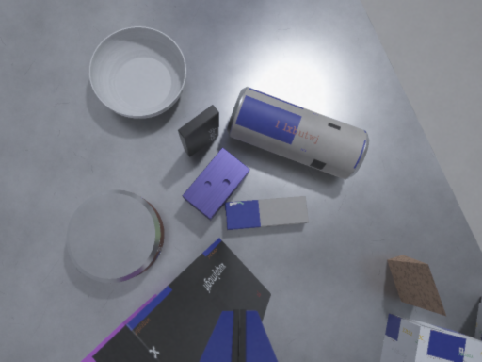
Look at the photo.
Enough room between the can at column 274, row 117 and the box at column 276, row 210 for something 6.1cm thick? No.
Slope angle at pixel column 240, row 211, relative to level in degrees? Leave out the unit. 0
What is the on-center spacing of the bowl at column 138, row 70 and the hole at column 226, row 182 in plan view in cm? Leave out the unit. 14.4
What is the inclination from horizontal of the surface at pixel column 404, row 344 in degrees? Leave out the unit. 90
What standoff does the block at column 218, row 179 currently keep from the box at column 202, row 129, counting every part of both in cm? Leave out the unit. 1.9
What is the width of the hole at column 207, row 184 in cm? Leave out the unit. 0.7
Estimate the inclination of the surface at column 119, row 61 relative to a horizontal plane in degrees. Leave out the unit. 35
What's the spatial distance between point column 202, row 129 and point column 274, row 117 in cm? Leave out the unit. 6.9
